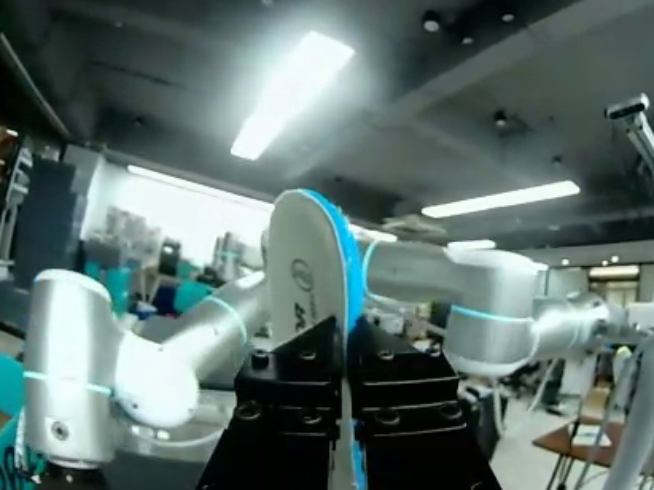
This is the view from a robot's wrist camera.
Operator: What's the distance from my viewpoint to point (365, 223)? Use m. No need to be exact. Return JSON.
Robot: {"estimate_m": 5.3}
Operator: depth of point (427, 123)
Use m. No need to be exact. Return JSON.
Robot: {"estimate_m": 3.0}
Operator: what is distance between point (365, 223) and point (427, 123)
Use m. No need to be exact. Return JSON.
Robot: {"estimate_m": 2.5}
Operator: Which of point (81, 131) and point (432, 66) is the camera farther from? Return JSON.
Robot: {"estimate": "point (81, 131)"}
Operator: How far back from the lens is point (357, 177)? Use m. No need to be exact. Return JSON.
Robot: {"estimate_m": 4.8}
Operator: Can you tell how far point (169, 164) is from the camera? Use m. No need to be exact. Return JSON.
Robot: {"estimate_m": 4.8}
